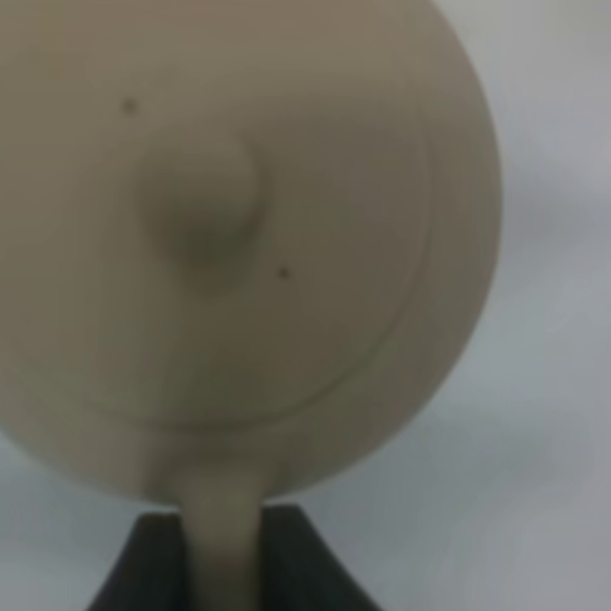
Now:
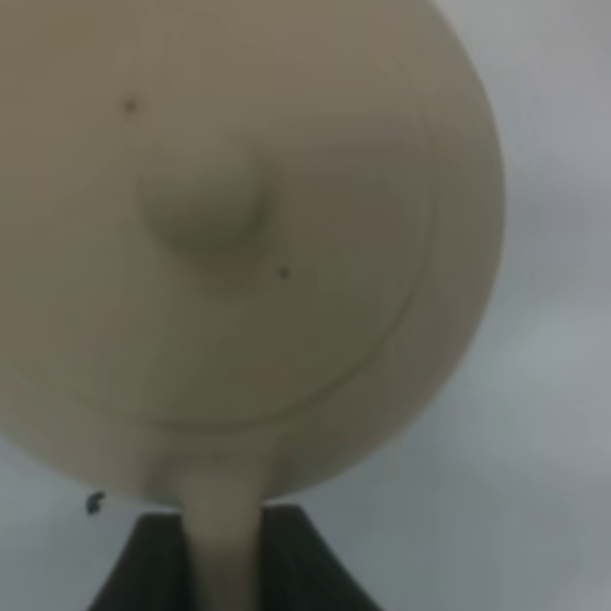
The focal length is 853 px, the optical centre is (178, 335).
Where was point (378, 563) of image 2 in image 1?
[371, 537]
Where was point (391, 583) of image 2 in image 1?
[378, 553]
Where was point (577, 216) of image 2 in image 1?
[561, 293]
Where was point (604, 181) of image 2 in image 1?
[585, 268]
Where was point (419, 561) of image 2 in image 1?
[402, 539]
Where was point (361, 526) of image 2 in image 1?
[364, 507]
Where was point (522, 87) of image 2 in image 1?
[538, 190]
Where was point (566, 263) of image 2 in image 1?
[547, 327]
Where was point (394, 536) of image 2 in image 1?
[387, 517]
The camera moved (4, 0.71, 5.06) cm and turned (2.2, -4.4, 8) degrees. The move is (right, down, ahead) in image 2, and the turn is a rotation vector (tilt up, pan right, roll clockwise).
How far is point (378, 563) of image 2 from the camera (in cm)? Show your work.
Match in image 1: (371, 537)
Lens distortion: small
Corrected for the turn = (371, 537) rotated by (-2.2, 4.4, -8) degrees = (473, 542)
Disparity in x = 473 - 378 = 95 px
Pixels from centre = 473 - 178 = 295 px
Depth = (focal length × move right - pixels from centre × move ahead) / disparity = (853 × 4 - 295 × 5.06) / 95 = (3412 - 1492.7) / 95 = 1919.3 / 95 = 20.2 cm
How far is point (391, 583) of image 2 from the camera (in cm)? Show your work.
Match in image 1: (378, 553)
Lens distortion: small
Corrected for the turn = (378, 553) rotated by (-2.2, 4.4, -8) degrees = (483, 558)
Disparity in x = 483 - 391 = 92 px
Pixels from centre = 483 - 178 = 305 px
Depth = (focal length × move right - pixels from centre × move ahead) / disparity = (853 × 4 - 305 × 5.06) / 92 = (3412 - 1543.3) / 92 = 1868.7 / 92 = 20.3 cm
